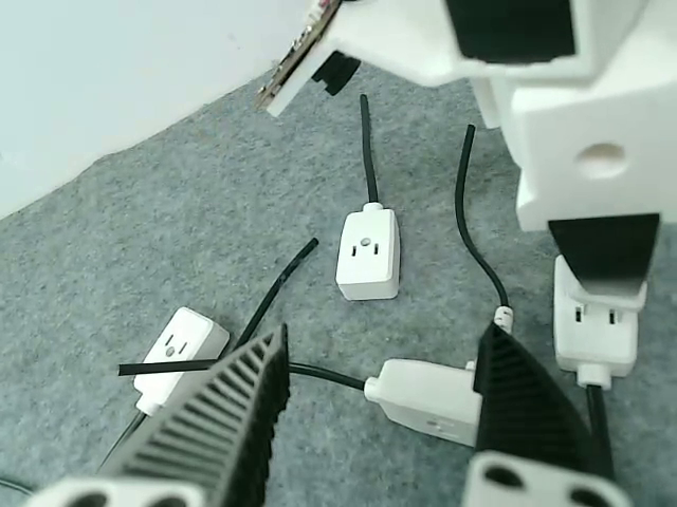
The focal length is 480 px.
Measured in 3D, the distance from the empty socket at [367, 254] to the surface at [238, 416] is 17 cm.
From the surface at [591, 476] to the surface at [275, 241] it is 25 cm.
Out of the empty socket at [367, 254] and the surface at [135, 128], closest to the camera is the empty socket at [367, 254].
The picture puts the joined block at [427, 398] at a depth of 18 cm.
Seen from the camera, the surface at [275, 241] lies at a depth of 31 cm.
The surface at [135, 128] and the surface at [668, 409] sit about 44 cm from each other.
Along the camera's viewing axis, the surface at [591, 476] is 7 cm out.
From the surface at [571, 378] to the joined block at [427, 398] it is 6 cm.
